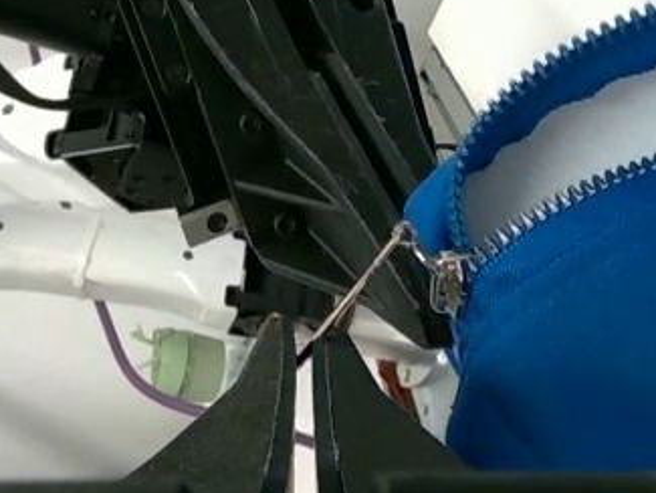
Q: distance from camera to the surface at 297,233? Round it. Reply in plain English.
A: About 21 cm.
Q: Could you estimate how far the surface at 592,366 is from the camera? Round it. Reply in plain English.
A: Roughly 13 cm.
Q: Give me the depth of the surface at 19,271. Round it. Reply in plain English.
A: Close to 49 cm.
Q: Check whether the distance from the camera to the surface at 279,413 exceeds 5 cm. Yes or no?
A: Yes.
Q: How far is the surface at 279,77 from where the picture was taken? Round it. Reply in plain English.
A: About 18 cm.
